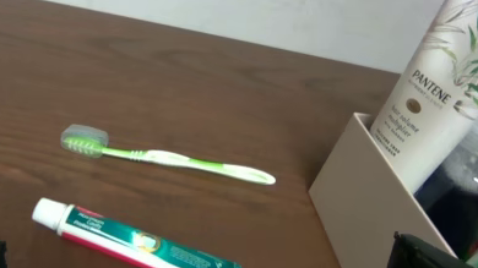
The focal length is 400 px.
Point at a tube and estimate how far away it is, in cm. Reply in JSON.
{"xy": [183, 264], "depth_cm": 25.8}
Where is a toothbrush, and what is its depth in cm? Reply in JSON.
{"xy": [85, 140], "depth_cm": 33.2}
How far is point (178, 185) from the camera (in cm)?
33.5
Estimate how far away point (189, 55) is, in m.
0.535
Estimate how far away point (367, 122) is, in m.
0.311
